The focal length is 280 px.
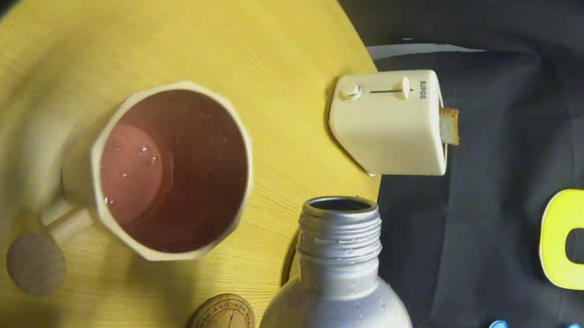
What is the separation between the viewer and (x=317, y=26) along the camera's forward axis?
0.442 meters

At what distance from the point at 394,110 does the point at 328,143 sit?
0.384 feet

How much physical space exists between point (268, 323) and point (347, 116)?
37.5 centimetres

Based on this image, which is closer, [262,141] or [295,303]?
[295,303]

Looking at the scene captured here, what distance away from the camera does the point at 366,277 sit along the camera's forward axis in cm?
8.6

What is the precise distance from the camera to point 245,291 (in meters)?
0.267

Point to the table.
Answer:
(194, 3)

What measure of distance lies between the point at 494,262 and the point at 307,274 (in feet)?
2.163

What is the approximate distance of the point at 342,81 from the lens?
0.454 metres

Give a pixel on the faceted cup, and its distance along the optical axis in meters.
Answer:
[171, 170], 0.185 meters

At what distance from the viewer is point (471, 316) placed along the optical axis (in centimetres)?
47.1

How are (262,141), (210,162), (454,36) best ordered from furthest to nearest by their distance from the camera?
(454,36) > (262,141) > (210,162)

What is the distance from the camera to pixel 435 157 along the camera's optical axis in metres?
0.418

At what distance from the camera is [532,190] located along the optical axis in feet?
1.743

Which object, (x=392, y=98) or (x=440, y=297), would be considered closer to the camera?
(x=392, y=98)

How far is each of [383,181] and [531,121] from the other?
1.650ft

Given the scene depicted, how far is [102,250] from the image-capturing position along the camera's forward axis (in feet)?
0.534

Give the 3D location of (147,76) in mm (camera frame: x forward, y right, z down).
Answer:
(208, -122, -89)

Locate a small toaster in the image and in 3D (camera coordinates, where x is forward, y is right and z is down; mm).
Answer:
[387, 123], at (390, 133, -71)

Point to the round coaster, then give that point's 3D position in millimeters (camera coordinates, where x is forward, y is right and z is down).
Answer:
[219,324], at (225, -77, 169)

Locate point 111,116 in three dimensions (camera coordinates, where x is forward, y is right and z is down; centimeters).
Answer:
(8.9, -6.7, -2.4)
